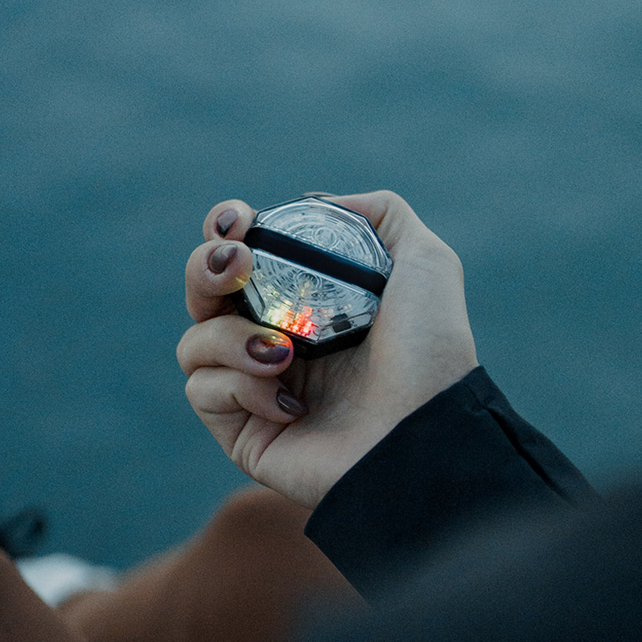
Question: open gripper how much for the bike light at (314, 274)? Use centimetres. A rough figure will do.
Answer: 7 centimetres

